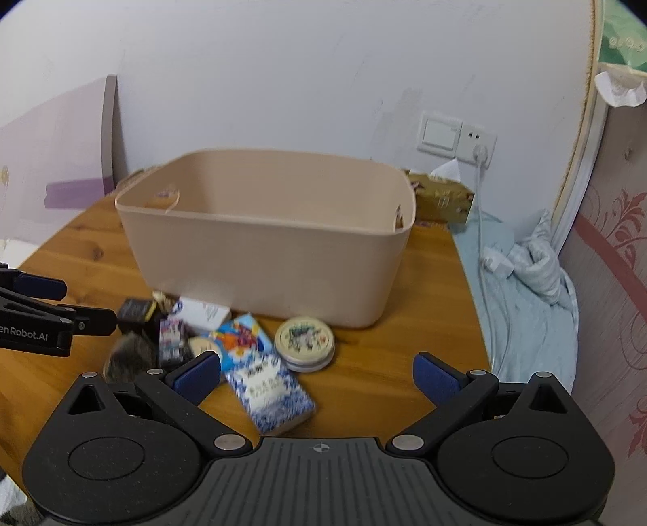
<question>If a gradient fades the image to black at its top edge, which of the wall socket or the grey-brown furry pouch would be dimmed more?</question>
<answer>the wall socket</answer>
<question>If this image were projected onto a thin screen and watched from behind the screen, would the grey-brown furry pouch appear to the right or left of the wall socket?</question>
<answer>right</answer>
<question>If columns are counted from the image's right edge, is the blue-and-orange packet at (242, 338)'s column number minus the wall socket's positive or negative?</question>
<answer>positive</answer>
<question>Does the grey-brown furry pouch come after or before the image centre in a right-to-left scan?</question>
<answer>after</answer>
<question>If y coordinates were measured upward from the bottom edge of the photo, which of the wall socket or the grey-brown furry pouch would have the larger y?</question>
<answer>the wall socket</answer>
